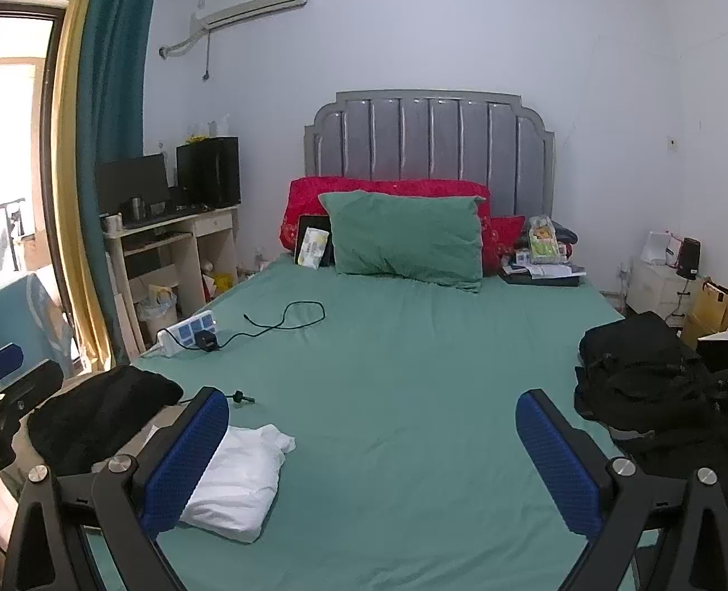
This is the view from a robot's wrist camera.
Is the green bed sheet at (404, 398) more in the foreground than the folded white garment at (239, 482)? No
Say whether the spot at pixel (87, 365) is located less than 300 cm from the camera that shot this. Yes
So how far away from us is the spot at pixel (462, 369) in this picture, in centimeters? Approximately 76.1 cm
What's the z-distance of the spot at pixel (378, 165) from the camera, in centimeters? Approximately 183.2 cm
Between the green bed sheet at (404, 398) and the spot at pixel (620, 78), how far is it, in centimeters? Approximately 223.6 cm
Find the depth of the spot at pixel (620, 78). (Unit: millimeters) Approximately 1334 mm
